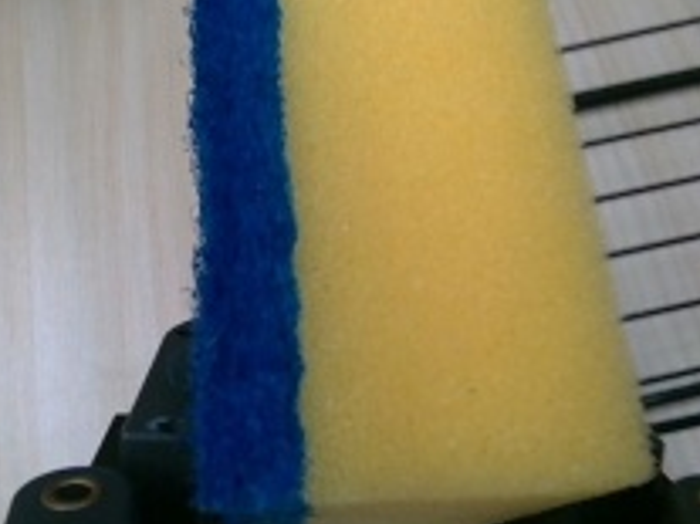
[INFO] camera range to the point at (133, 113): 27.5 cm.
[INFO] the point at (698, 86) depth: 27.6 cm.
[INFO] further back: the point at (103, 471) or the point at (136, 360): The point at (136, 360).
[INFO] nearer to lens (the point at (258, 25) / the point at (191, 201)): The point at (258, 25).
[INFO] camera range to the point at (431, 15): 6.3 cm.
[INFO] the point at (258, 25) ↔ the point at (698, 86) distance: 25.5 cm.
